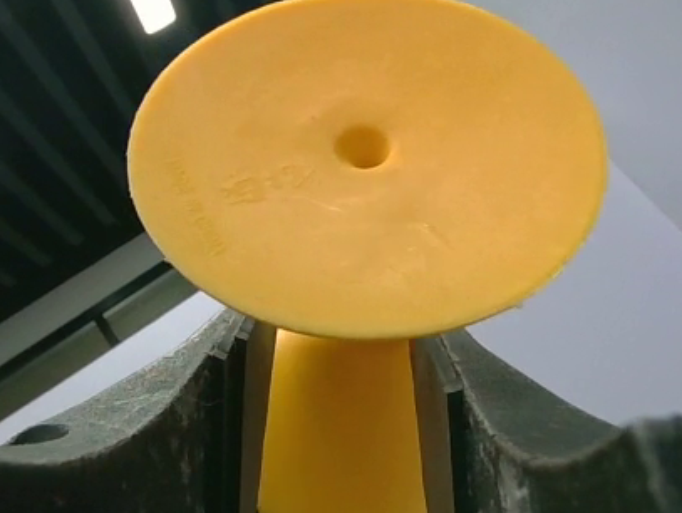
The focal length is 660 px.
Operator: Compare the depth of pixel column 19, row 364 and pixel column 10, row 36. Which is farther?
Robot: Pixel column 19, row 364 is the farther one.
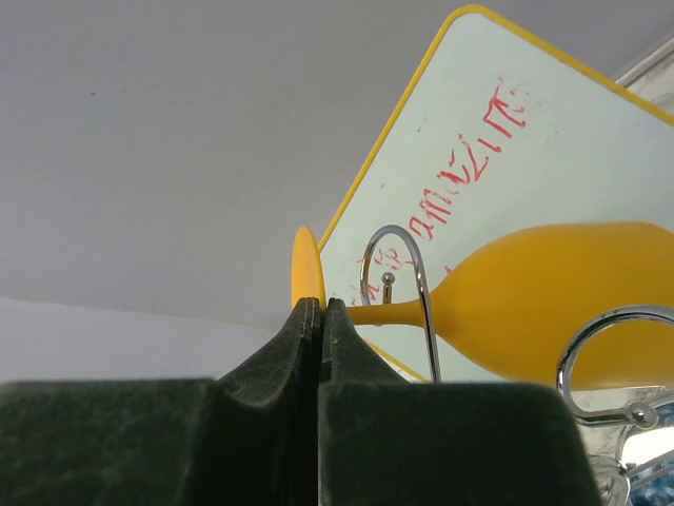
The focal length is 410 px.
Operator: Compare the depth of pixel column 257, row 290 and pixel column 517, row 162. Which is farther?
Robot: Pixel column 257, row 290 is the farther one.
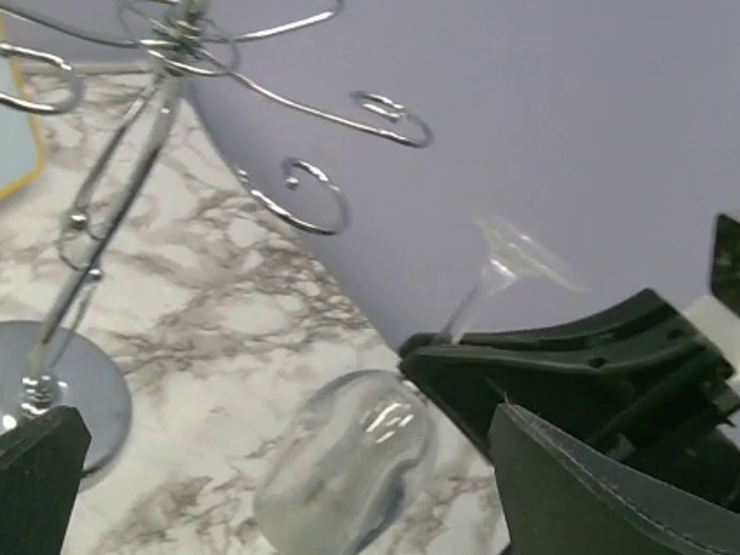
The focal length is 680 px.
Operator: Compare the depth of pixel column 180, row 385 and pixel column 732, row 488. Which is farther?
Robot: Pixel column 180, row 385 is the farther one.
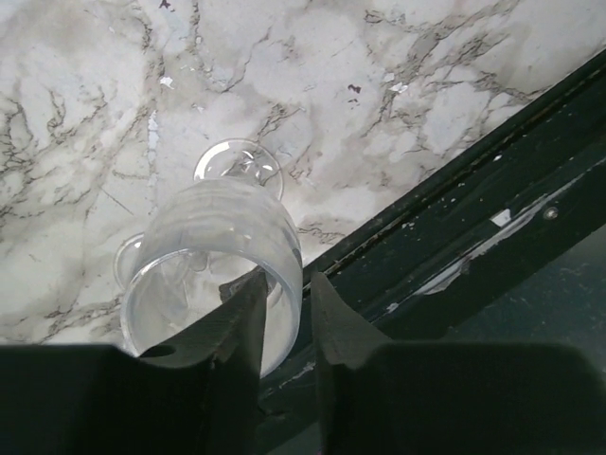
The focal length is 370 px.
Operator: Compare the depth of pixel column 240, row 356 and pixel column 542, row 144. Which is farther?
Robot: Pixel column 542, row 144 is the farther one.
